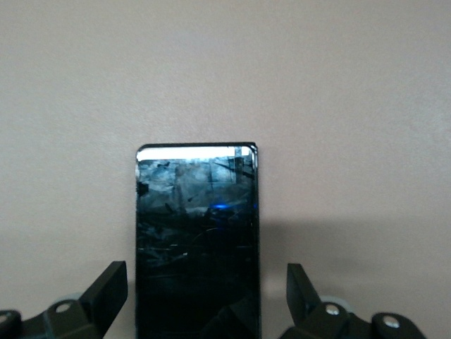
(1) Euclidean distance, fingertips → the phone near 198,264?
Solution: 0.5 in.
